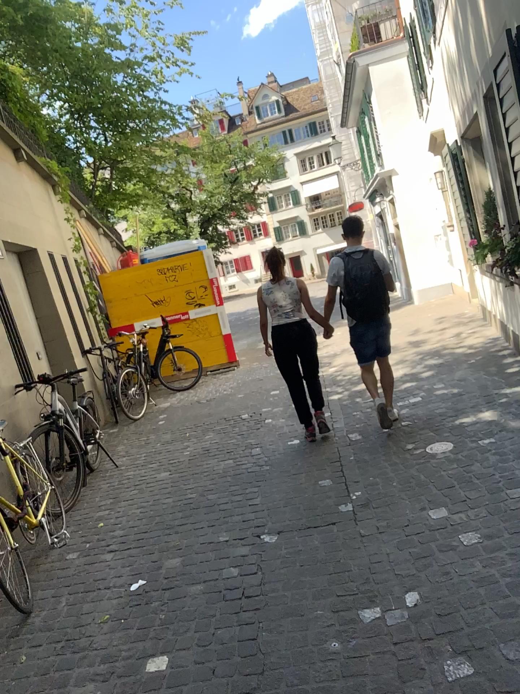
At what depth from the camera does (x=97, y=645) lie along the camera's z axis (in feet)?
8.53

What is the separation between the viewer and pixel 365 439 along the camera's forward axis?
4680 millimetres

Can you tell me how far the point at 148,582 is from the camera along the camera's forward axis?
10.1 ft

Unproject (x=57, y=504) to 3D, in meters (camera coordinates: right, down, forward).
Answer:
(-1.59, 1.24, 4.52)

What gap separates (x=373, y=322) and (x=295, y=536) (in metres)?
2.02

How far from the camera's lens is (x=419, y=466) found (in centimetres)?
386

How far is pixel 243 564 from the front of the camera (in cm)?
308

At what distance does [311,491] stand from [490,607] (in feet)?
5.72

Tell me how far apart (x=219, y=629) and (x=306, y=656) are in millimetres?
455

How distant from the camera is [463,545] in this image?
2758 mm

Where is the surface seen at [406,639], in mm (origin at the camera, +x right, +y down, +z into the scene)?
(556, 1128, 2227)

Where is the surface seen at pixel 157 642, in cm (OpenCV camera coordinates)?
(-45, 129, 252)

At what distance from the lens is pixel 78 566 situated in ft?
11.4

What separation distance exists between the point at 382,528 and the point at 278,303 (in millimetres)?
2210

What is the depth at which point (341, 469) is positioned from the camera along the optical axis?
420 cm

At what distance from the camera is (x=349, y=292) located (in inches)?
179
